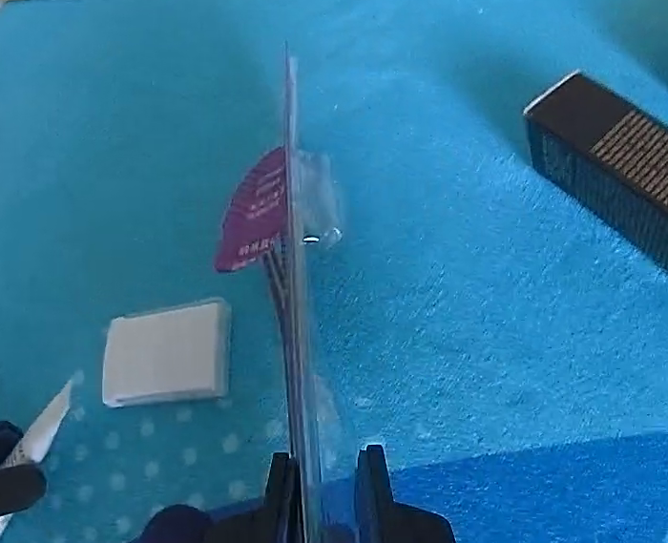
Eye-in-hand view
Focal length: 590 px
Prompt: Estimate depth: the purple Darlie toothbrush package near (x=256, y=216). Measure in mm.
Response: 186 mm

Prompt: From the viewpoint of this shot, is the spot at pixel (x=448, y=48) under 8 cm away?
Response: No

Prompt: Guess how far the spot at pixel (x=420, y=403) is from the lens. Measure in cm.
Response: 14.7 cm

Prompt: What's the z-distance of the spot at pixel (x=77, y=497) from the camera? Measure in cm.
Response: 16.5 cm

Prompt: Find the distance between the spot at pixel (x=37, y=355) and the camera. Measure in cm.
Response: 19.8 cm

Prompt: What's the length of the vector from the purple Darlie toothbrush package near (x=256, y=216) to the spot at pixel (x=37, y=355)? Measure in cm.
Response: 9.9 cm

